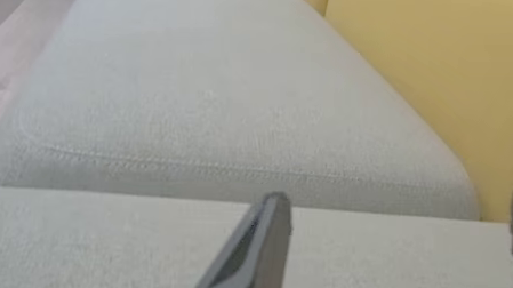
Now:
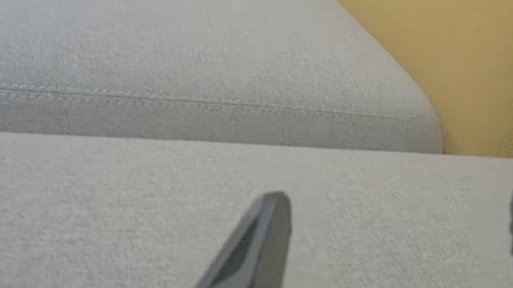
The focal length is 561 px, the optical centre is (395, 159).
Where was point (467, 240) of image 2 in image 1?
out of view
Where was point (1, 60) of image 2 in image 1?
[119, 136]
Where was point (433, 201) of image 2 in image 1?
[463, 259]
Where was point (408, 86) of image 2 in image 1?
[449, 160]
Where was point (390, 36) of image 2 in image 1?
[435, 115]
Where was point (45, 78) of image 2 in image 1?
[151, 151]
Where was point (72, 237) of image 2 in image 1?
[187, 272]
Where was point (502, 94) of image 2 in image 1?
out of view
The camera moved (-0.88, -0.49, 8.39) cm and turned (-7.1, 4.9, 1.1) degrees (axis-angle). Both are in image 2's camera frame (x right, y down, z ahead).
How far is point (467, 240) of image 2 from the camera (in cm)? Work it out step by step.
Match in image 1: out of view, so can't triangulate
Estimated depth ~ 34.2 cm
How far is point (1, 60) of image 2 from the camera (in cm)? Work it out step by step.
Match in image 1: (119, 136)
Lens distortion: too large to triangulate
Estimated depth ~ 43.6 cm
